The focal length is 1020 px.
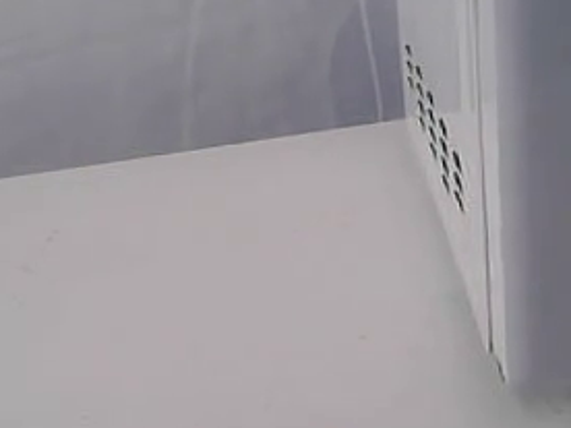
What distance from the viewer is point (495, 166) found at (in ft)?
1.046

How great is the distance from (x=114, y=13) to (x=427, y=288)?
11.12 inches

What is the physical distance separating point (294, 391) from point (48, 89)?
12.71 inches

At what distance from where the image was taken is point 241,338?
450 mm

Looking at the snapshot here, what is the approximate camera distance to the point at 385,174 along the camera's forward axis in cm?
55.4

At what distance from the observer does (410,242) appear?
1.612 ft

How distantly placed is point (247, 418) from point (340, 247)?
0.119 metres

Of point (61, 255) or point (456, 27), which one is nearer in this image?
point (456, 27)

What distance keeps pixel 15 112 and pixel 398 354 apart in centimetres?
35.1

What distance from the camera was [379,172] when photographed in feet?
1.828

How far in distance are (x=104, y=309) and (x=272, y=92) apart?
22.6 cm

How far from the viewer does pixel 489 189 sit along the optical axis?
335 millimetres

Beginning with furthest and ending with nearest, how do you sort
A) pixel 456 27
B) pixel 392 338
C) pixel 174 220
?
1. pixel 174 220
2. pixel 392 338
3. pixel 456 27

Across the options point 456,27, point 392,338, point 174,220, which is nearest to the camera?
point 456,27

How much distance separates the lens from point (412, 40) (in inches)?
17.80

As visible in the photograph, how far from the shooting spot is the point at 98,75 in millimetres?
648

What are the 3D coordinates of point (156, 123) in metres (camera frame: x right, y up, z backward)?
(-0.085, 0.060, -0.668)

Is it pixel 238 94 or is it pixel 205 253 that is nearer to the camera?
pixel 205 253

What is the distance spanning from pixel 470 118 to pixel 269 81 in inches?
12.52

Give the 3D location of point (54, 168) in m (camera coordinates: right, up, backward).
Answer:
(-0.152, 0.030, -0.668)

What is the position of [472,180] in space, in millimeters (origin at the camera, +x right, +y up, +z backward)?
(66, 12, -362)

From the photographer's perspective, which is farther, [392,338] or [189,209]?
[189,209]

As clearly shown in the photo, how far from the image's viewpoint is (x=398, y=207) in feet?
1.705
